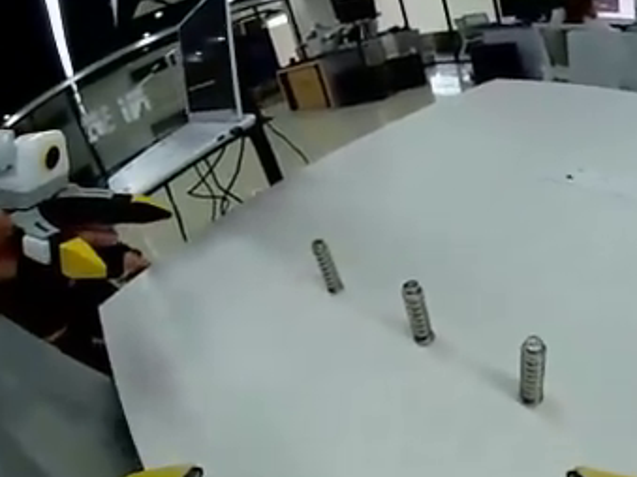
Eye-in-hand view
Question: What distance separates the surface at (247, 25) from the camera? Reply in plain English.
Answer: The distance between the lens and the surface at (247, 25) is 5484 mm.

Question: Depth of the surface at (185, 352) from the viewer? Reply in plain English.
Answer: The estimated depth of the surface at (185, 352) from the camera is 409 mm.

Question: What is the distance between the camera and the surface at (228, 292)? Reply in plain English.
Answer: Looking through the camera, the surface at (228, 292) is about 485 mm away.

